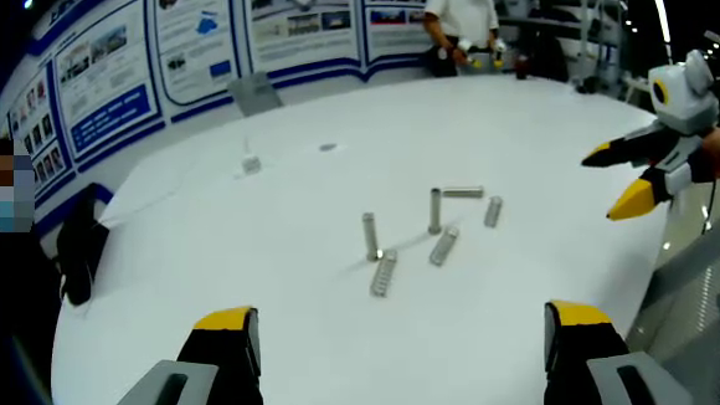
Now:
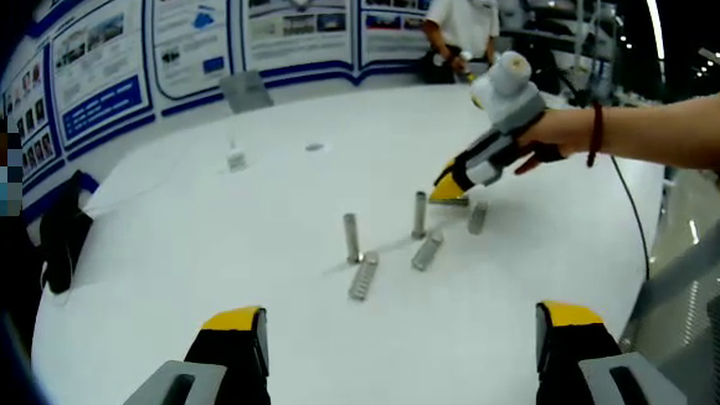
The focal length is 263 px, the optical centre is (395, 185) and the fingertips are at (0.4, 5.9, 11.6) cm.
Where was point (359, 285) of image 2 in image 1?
[379, 282]
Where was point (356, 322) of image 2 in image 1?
[375, 319]
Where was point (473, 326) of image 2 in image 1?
[488, 319]
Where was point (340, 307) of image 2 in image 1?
[359, 304]
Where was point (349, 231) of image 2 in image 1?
[367, 229]
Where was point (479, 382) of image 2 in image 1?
[493, 376]
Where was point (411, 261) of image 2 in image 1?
[429, 257]
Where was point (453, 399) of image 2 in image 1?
[469, 393]
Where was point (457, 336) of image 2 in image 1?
[473, 329]
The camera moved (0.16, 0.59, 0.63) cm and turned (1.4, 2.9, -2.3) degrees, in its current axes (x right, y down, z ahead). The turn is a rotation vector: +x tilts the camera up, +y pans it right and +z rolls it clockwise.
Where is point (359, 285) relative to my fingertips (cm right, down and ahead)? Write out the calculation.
In image 1: (379, 282)
Lens distortion: small
Without the rotation = (379, 282) rotated by (-1.4, -2.9, 2.3) degrees = (361, 289)
Parallax in y = 289 − 285 = 4 px, too small to triangulate
Depth by eye ≈ 23.6 cm
Right of the camera ≈ -3.5 cm
Down from the camera ≈ 9.6 cm
Offset = (right, down, depth) − fingertips = (-3.5, 9.6, 23.6) − (0.4, 5.9, 11.6) = (-3.9, 3.7, 12.0) cm
Would closing now pinch that exact spot? no
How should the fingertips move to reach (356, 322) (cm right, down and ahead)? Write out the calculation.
In image 1: (375, 319)
Lens distortion: too large to triangulate
Depth by eye ≈ 20.7 cm
Right of the camera ≈ -3.4 cm
Down from the camera ≈ 12.0 cm
Offset = (right, down, depth) − fingertips = (-3.4, 12.0, 20.7) − (0.4, 5.9, 11.6) = (-3.8, 6.1, 9.1) cm
Would closing now pinch that exact spot? no
